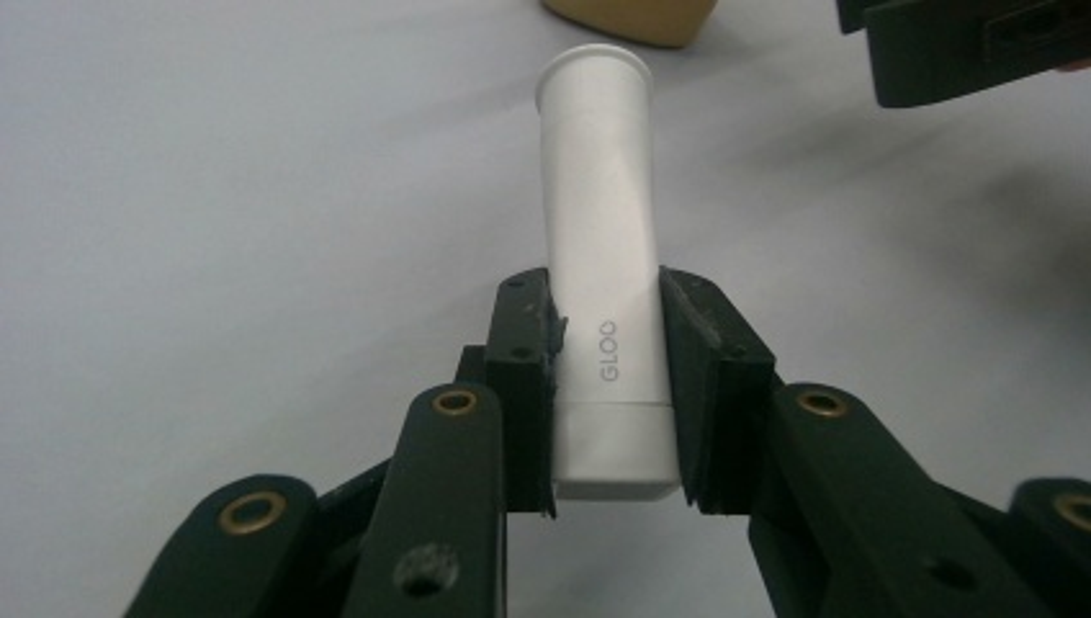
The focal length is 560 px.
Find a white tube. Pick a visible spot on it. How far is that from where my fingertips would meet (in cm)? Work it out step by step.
Where the fingertips would meet: at (595, 319), depth: about 11.2 cm
White tube: at (616, 451), depth: about 7.9 cm
Ahead = object depth - fingertip depth = 7.9 - 11.2 = -3.3 cm
Right of the fingertips: about 0.0 cm
Down from the fingertips: about 1.8 cm
Distance = sqrt(ahead^2 + right^2 + down^2) = sqrt((-3.3)^2 + 0.0^2 + 1.8^2) = 3.8 cm
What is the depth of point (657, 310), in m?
0.09
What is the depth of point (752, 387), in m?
0.07
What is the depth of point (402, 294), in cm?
15.0
